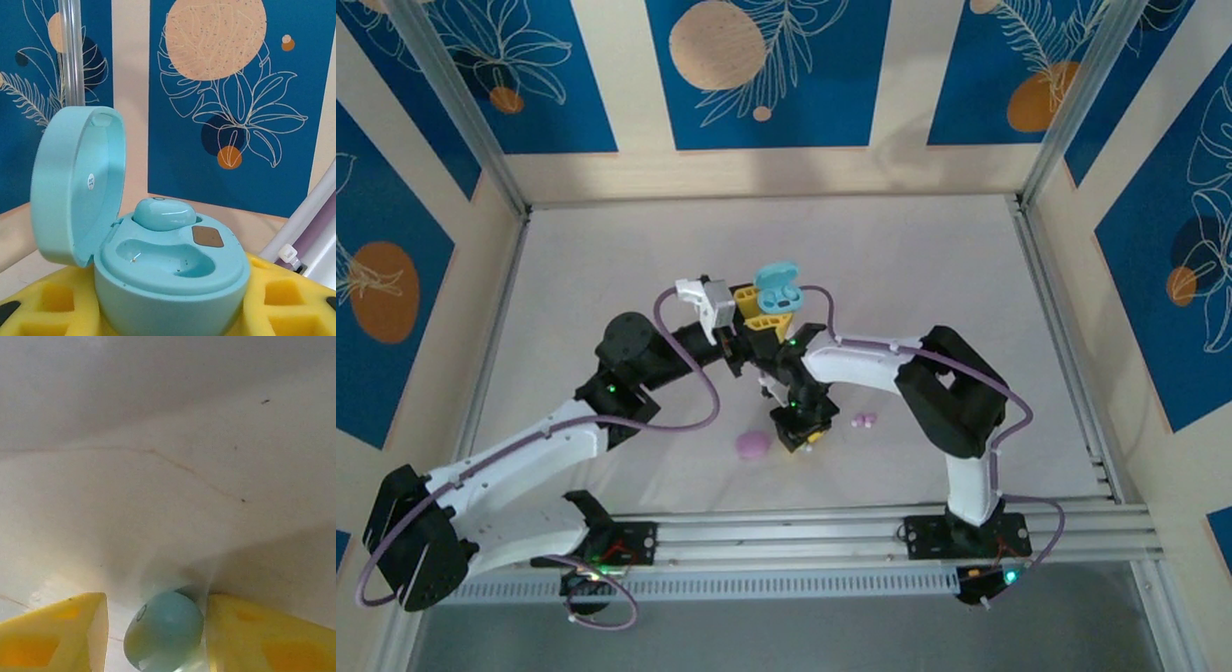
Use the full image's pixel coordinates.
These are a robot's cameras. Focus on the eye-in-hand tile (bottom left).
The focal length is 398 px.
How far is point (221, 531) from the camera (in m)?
0.077
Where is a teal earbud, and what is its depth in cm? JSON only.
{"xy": [165, 634], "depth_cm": 8.2}
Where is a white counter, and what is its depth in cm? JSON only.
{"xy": [234, 380], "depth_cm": 5.8}
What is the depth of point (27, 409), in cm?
6.8
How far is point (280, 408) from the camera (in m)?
0.059
